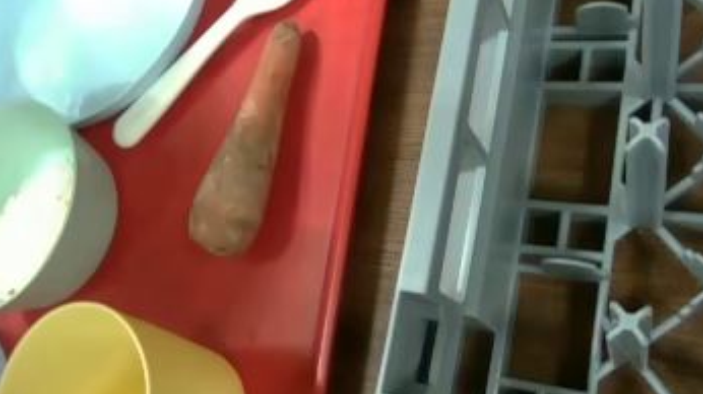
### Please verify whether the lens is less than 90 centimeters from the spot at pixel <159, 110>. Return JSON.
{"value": true}

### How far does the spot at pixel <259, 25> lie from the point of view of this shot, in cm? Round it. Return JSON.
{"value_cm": 37}

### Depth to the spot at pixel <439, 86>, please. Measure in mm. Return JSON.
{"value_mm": 201}

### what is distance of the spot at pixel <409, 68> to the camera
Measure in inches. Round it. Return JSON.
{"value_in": 13}

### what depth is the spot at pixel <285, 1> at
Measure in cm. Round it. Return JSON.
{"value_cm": 35}

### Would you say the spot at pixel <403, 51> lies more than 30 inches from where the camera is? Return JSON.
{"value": false}

